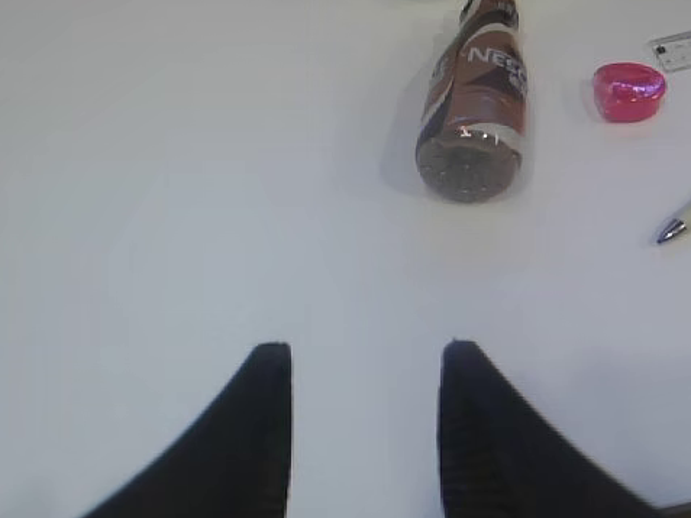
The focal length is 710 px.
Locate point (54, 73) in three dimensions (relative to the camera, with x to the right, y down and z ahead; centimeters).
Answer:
(-19.9, -12.8, 48.5)

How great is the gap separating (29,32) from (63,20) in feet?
0.080

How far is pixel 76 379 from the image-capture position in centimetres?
36.3

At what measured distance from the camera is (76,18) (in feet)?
1.691

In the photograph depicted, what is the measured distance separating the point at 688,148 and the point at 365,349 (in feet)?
0.763

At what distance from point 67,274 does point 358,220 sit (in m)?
0.163

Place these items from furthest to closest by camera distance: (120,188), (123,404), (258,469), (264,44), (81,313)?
(264,44) → (120,188) → (81,313) → (123,404) → (258,469)

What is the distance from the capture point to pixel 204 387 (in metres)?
0.358

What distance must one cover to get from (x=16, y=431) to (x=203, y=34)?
0.291m

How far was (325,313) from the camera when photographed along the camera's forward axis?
1.233 feet

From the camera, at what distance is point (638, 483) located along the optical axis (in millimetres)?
324

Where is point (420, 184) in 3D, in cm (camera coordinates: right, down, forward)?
(4.5, -4.4, 41.8)

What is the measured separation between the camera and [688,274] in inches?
14.88

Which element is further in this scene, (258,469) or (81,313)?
(81,313)

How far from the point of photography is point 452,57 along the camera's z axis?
0.406m

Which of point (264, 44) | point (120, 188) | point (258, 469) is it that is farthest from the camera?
point (264, 44)

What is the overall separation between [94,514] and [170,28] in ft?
1.582

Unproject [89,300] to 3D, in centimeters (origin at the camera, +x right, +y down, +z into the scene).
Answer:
(-13.7, 2.2, 38.7)

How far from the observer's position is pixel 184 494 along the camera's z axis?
77mm

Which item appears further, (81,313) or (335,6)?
(335,6)

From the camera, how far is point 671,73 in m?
0.459

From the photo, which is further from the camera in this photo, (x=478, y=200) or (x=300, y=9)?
(x=300, y=9)

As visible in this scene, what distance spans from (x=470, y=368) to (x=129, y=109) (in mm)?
406
